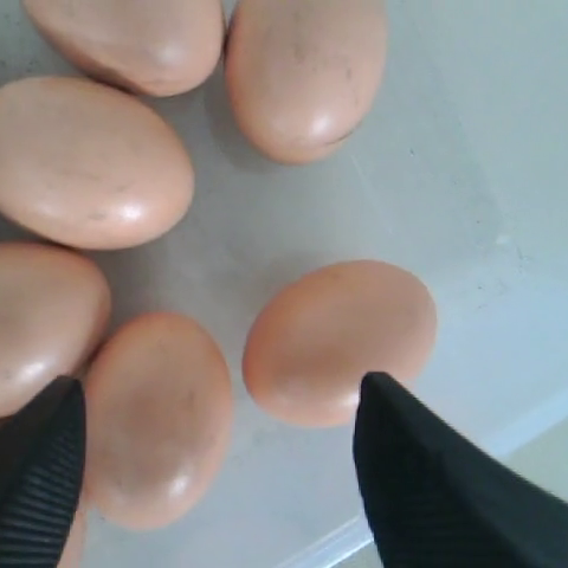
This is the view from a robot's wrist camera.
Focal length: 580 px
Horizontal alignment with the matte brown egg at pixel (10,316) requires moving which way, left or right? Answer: I'm going with left.
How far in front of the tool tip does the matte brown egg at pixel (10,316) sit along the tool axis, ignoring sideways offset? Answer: 1.9 cm forward.
